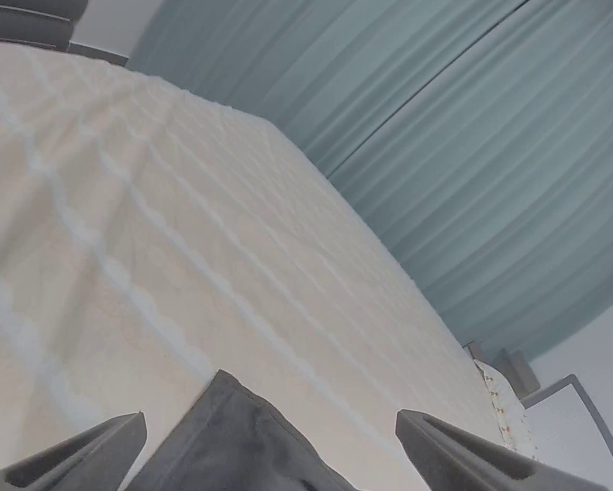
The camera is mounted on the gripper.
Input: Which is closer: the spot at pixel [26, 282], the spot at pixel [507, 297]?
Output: the spot at pixel [26, 282]
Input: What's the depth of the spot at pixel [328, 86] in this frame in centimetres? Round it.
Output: 130 cm
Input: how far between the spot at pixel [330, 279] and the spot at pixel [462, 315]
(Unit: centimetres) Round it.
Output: 136 cm
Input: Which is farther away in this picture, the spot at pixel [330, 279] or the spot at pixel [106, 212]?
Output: the spot at pixel [330, 279]
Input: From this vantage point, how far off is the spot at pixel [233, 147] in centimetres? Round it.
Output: 54 cm
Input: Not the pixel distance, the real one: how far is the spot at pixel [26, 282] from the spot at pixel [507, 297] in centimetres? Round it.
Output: 181 cm
